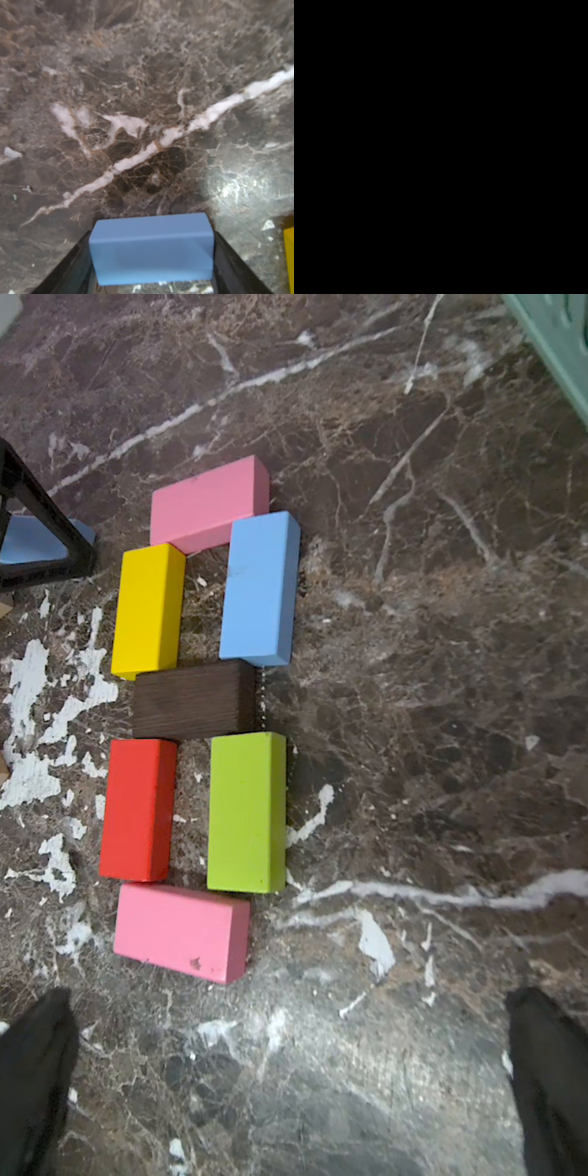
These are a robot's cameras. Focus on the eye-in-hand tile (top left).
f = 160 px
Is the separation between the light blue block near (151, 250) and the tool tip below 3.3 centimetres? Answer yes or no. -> Yes
